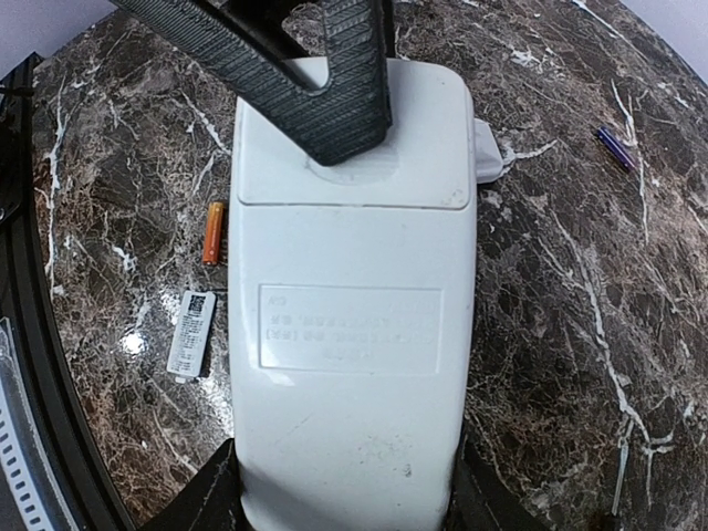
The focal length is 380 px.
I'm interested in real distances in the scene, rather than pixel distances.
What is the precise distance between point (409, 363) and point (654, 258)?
0.265m

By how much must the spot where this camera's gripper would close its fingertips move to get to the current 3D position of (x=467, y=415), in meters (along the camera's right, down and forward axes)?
(0.073, 0.036, 0.110)

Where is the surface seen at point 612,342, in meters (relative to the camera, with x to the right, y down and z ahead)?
(0.180, 0.051, 0.206)

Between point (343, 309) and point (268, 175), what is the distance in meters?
0.031

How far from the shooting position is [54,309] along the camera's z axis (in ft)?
0.798

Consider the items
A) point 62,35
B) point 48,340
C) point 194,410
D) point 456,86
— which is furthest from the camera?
point 62,35

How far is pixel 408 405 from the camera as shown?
0.076m

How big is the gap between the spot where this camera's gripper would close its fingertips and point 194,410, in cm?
15.9

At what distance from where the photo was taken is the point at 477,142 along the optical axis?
240 millimetres

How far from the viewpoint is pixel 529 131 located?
0.841 feet

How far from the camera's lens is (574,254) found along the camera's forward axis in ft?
0.741

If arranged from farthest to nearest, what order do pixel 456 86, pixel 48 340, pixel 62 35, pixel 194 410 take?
pixel 62 35
pixel 48 340
pixel 194 410
pixel 456 86

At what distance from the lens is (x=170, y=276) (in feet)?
0.798

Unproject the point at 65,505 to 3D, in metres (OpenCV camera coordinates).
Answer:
(-0.212, 0.182, 0.194)

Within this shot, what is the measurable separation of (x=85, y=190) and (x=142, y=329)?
0.144m

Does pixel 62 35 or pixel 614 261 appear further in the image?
pixel 62 35

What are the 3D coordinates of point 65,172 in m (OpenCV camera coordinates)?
(-0.261, -0.089, 0.283)

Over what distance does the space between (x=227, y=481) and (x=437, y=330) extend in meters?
0.060

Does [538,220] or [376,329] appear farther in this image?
[538,220]

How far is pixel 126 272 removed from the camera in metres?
0.247

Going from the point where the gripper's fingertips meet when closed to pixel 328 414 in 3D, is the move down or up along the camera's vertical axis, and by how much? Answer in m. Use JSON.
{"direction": "up", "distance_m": 0.020}

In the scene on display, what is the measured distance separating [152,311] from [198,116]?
163 mm

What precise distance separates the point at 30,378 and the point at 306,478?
292 mm

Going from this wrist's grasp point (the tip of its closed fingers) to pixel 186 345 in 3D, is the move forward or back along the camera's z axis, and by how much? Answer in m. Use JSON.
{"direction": "forward", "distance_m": 0.128}

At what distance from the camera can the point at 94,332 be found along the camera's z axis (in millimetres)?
235

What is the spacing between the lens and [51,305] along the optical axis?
0.244 m

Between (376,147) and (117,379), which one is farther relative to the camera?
(117,379)
